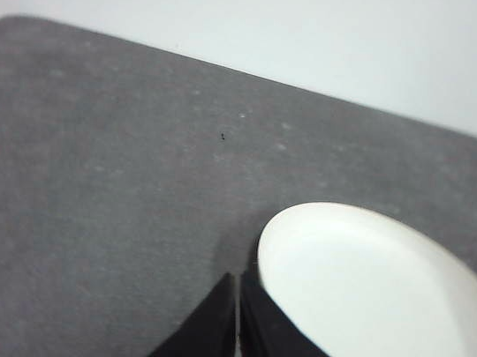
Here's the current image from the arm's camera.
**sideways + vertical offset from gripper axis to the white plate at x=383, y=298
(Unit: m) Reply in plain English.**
Aligning the claw with the white plate at x=383, y=298 in the gripper's own frame takes 0.114m to the right and 0.122m down.

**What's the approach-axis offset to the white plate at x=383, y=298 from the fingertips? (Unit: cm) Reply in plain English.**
For the fingertips to be even with the white plate at x=383, y=298, the arm must advance 16.3cm.

